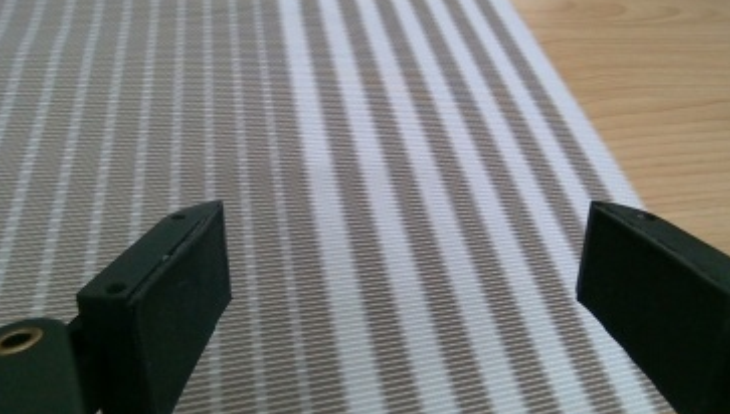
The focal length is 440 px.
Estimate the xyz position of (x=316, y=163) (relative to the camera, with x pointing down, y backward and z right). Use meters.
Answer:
(-0.018, -0.180, -0.020)

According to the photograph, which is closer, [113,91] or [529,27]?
[113,91]

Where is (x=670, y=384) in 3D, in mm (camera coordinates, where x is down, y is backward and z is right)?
(30, -73, 51)

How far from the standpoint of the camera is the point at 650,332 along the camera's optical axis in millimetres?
77

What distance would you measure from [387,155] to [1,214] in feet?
0.46

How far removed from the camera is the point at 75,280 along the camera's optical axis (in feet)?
0.45

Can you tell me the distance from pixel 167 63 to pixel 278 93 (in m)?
0.05

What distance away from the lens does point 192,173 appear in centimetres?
16.7

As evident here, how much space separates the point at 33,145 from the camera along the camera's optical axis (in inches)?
6.41

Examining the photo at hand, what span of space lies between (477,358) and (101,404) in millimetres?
113

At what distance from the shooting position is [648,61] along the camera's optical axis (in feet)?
0.89

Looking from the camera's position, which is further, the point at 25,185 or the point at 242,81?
the point at 242,81

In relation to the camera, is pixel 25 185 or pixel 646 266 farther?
pixel 25 185

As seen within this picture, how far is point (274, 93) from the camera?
0.20 meters

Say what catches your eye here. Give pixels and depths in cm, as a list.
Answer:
- mat [342, 159]: 18.3 cm

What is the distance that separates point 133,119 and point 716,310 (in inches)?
7.55

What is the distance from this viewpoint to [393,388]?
13.6cm

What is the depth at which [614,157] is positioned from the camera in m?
0.21
